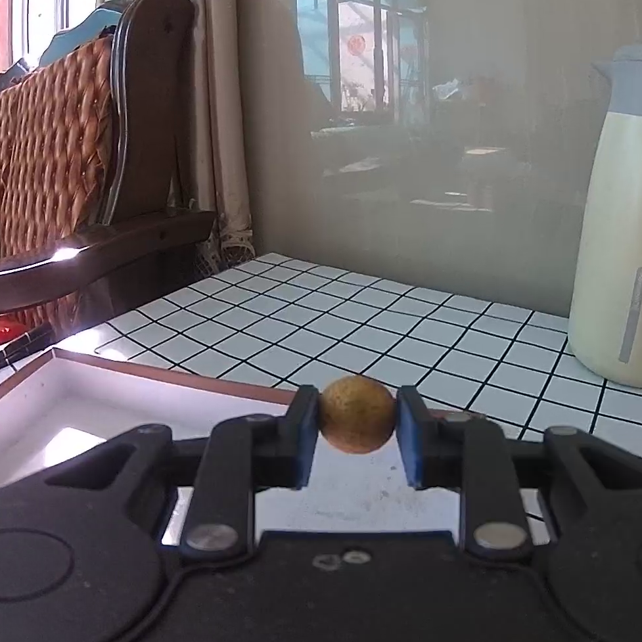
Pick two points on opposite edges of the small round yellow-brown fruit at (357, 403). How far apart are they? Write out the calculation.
Physical size ≈ 2.1 cm
Opposite edges: (357, 376), (357, 453)
Apparent size = 453 - 376 = 77 px
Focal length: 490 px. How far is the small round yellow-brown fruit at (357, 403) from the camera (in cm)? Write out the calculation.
Distance = focal length × physical size / apparent size = 490 × 2.1 / 77 = 13.4 cm
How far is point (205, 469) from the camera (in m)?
0.074
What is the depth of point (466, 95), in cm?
50.1
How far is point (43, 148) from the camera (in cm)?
69.0
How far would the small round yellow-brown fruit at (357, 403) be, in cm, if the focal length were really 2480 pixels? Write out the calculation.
Distance = focal length × physical size / apparent size = 2480 × 2.1 / 77 = 67.6 cm
